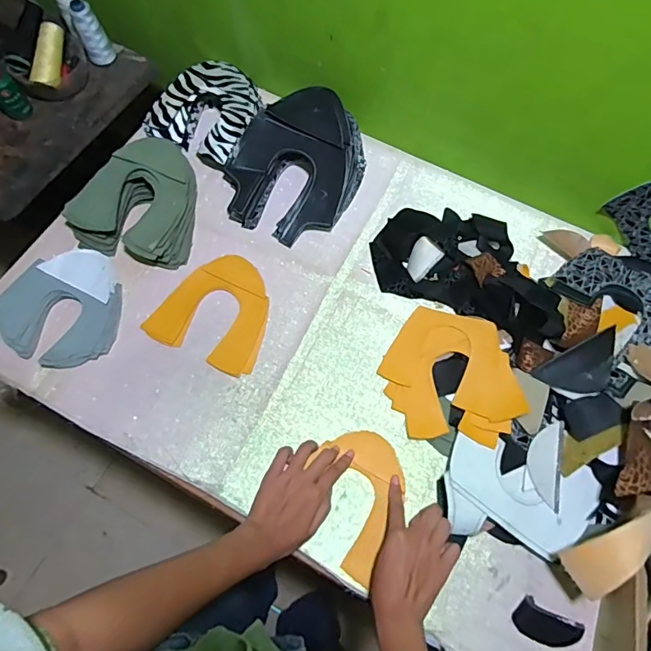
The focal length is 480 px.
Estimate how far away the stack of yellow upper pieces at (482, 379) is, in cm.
64.2
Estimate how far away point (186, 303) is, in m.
0.68
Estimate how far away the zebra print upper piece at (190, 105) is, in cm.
80.4
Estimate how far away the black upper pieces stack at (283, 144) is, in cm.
75.1
